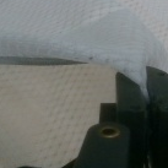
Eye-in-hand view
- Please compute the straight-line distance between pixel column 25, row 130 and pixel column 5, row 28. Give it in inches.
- ~3.9 in.
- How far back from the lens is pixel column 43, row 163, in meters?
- ~0.191 m.
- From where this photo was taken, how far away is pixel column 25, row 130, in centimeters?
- ~20.3 cm.
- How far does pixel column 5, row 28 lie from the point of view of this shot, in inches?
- ~9.7 in.
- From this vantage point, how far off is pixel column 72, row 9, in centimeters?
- ~26.5 cm.
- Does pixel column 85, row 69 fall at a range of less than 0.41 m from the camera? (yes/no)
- Yes.
